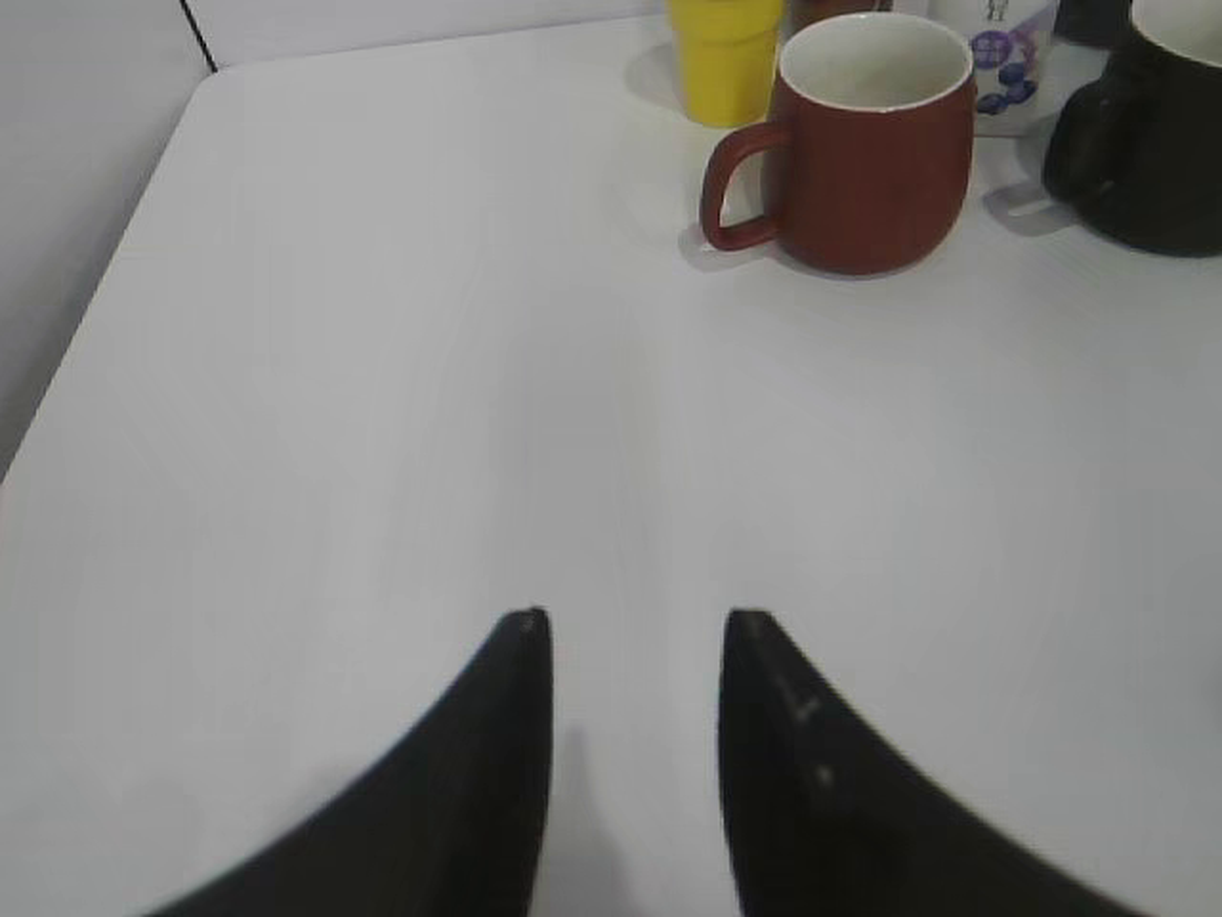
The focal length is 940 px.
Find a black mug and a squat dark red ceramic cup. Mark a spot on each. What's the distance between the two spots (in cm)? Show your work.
Black mug: at (1135, 153), depth ≈ 38.6 cm
Squat dark red ceramic cup: at (863, 138), depth ≈ 36.4 cm
Gap across the image ≈ 11.6 cm
Depth gap = 38.6 - 36.4 = 2.2 cm
Distance = √(gap across the image² + depth gap²) = √(11.6² + 2.2²) = 11.8 cm
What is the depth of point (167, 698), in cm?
31.9
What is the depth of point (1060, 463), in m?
0.342
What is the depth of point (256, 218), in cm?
49.9
